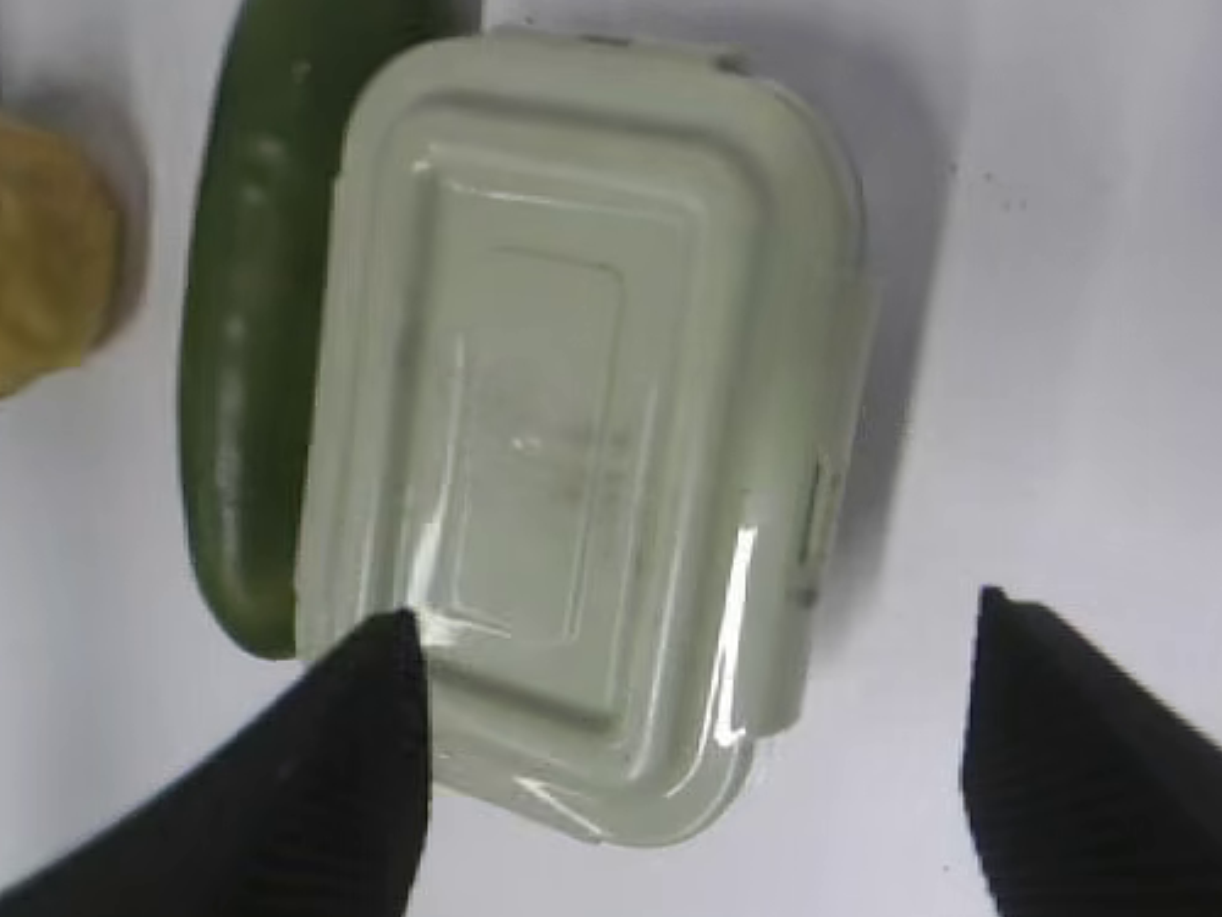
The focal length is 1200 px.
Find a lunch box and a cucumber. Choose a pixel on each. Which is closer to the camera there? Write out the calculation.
Lunch box: pixel (575, 424), depth ≈ 21.7 cm
Cucumber: pixel (277, 265), depth ≈ 25.9 cm
Depths: 21.7 < 25.9
Answer: lunch box
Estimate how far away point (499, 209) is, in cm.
21.7
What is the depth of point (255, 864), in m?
0.08
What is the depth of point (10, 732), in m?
0.36
